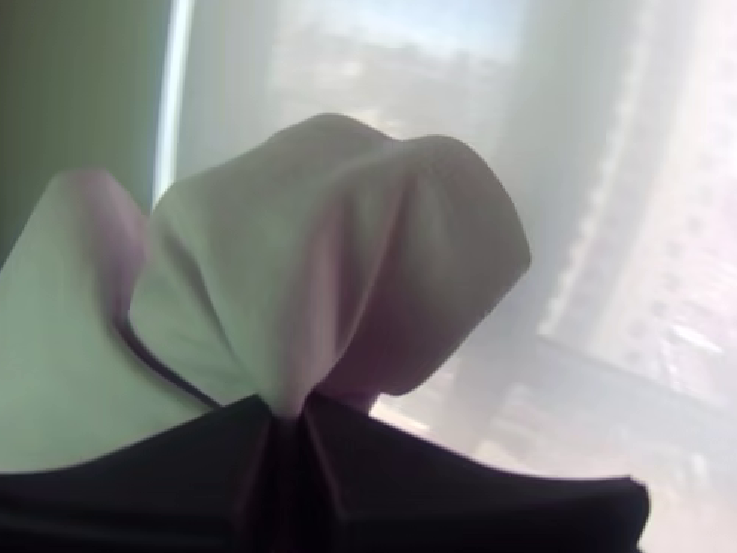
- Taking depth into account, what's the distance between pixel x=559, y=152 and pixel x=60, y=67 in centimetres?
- 85.4 centimeters
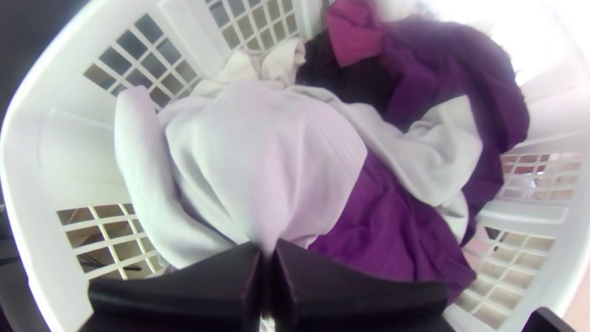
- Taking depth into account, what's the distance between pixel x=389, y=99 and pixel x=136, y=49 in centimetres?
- 27.7 centimeters
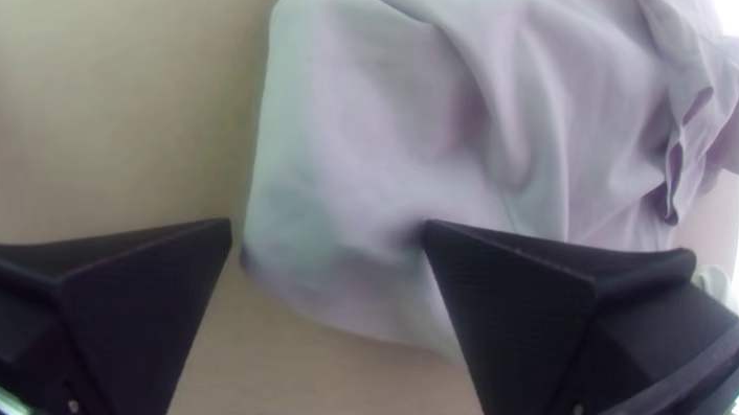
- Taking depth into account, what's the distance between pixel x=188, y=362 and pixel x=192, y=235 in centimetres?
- 10.8 centimeters
